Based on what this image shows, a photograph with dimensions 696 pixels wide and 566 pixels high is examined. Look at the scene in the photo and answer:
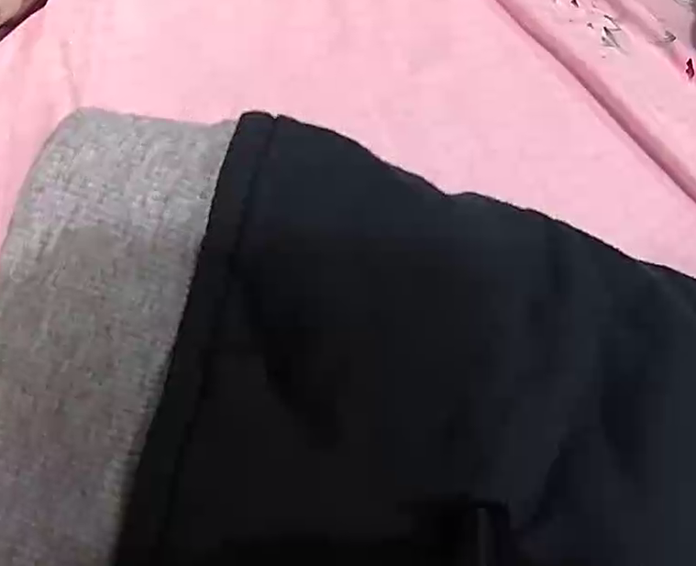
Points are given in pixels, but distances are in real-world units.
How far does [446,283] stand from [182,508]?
6.6 cm

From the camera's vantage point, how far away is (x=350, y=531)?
0.10 meters

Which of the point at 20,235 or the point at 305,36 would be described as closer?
the point at 20,235

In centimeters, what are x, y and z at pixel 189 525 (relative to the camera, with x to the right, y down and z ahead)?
(-2.9, 4.0, 8.8)

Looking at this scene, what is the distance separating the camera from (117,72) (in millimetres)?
172

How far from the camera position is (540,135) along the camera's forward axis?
0.20 m

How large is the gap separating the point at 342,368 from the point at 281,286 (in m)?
0.02

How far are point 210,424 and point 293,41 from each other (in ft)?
0.50

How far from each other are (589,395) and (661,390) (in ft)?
0.07

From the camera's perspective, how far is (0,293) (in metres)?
0.09

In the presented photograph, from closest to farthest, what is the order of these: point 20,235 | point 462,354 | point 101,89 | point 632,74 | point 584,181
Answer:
point 20,235
point 462,354
point 101,89
point 584,181
point 632,74

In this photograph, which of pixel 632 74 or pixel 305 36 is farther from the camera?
pixel 632 74

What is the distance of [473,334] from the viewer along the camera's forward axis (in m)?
0.11

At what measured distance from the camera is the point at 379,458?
0.336 ft

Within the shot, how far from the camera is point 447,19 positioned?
8.80 inches

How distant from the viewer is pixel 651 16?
0.26 m

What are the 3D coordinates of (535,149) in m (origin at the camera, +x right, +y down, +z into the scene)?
(0.066, -0.051, 0.196)

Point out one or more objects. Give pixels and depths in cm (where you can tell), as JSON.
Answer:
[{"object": "grey ribbed waistband", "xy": [61, 381]}, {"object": "pink floral blanket", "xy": [438, 6], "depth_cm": 22.7}, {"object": "navy pants", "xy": [520, 381], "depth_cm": 11.3}]
